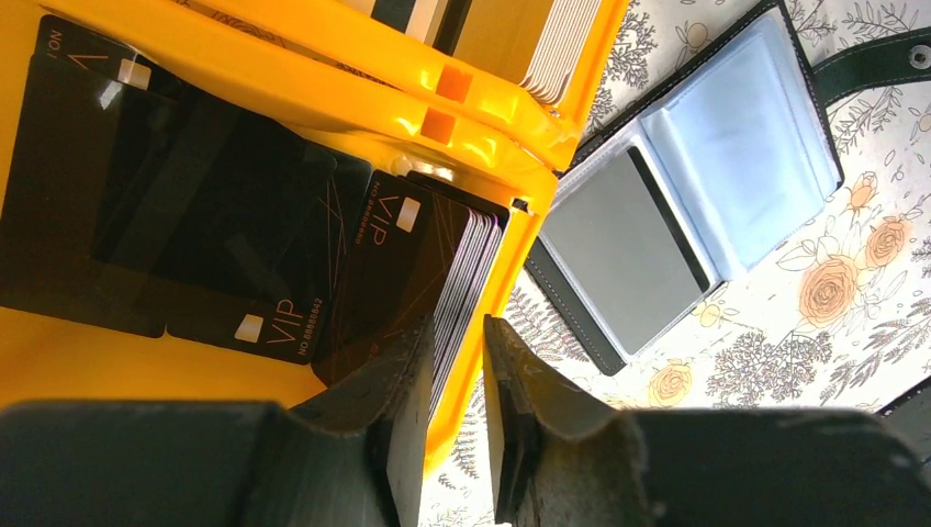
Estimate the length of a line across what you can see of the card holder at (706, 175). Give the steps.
Physical size ~ 17.9 cm
Edge pixels: (551, 300), (871, 42)
Size in pixels = sqrt((871 - 551)**2 + (300 - 42)**2) = 411 px
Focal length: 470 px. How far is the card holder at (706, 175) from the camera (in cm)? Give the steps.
Distance from the camera = focal length * physical size / size in pixels = 470 * 17.9 / 411 = 20.5 cm
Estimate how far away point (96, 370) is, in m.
0.16
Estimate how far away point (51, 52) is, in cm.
14.0
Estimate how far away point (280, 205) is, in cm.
17.2
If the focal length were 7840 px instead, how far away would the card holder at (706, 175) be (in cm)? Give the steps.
Distance from the camera = focal length * physical size / size in pixels = 7840 * 17.9 / 411 = 341.5 cm
